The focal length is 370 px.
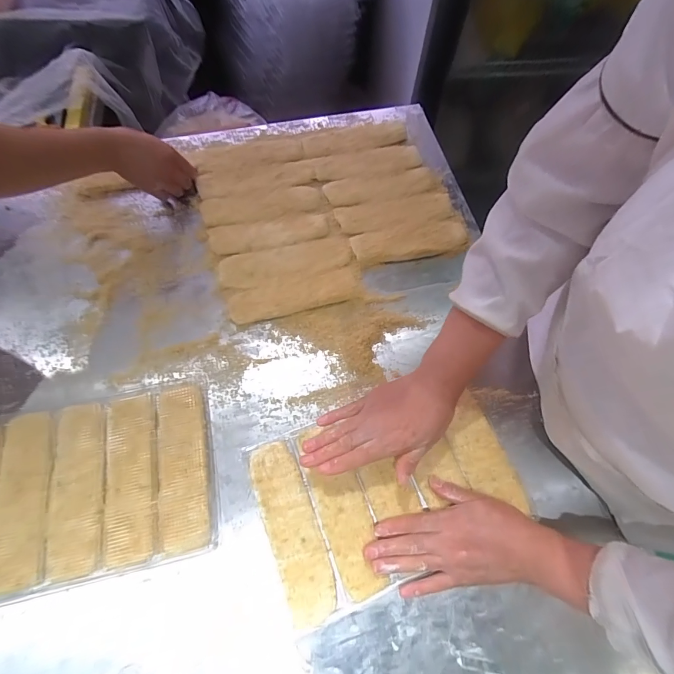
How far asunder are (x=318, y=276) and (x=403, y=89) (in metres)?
0.910

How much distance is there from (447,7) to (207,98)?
54.5cm

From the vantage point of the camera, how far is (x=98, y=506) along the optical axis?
42.7cm

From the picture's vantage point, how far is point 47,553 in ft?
1.339

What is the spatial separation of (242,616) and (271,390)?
0.812 feet

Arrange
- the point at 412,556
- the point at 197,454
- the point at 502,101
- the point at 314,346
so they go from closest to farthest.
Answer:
1. the point at 412,556
2. the point at 197,454
3. the point at 314,346
4. the point at 502,101

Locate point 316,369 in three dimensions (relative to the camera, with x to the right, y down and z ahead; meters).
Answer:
(-0.028, 0.044, 0.507)

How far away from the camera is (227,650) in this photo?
38.7 centimetres

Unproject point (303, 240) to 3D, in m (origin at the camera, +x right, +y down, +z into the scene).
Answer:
(-0.052, -0.152, 0.583)

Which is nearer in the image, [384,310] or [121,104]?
[384,310]

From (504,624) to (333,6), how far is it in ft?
3.848

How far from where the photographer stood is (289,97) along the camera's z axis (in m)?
1.020

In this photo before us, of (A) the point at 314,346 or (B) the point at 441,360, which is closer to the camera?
(B) the point at 441,360

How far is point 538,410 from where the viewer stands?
19.55 inches

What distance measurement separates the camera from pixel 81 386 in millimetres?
490

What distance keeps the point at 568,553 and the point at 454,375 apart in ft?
0.649

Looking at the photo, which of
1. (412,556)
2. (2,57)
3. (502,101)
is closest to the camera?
(412,556)

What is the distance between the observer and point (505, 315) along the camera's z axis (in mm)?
360

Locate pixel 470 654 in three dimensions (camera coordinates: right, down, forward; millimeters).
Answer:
(140, 334, 391)

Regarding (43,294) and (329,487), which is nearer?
(329,487)

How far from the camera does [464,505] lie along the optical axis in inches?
16.29

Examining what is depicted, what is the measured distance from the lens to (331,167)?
64.6cm

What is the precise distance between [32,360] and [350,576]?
49.5cm
